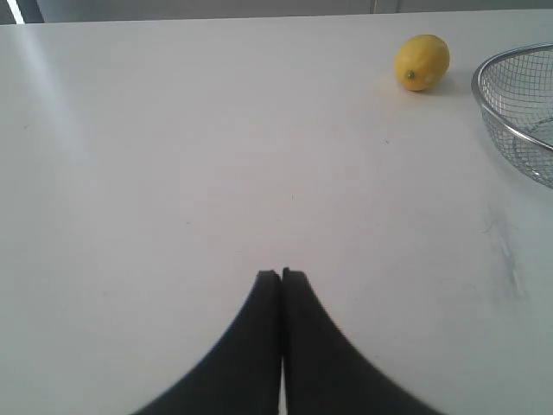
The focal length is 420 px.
The lemon at column 422, row 63 is approximately 5.8 cm in width.
The distance from the camera to the lemon at column 422, row 63 comes out to 45.7 cm.
